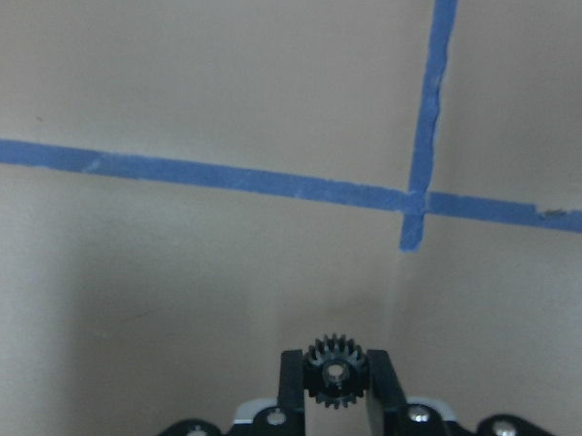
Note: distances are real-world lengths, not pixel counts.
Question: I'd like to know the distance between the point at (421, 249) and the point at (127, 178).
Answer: 0.131 m

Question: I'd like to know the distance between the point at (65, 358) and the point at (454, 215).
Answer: 0.182 m

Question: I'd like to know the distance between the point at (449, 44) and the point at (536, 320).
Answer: 0.130 m

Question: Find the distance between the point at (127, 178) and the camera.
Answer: 0.192 m

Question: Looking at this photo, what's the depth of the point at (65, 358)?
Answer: 0.196 m

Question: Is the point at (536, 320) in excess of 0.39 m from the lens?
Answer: Nope

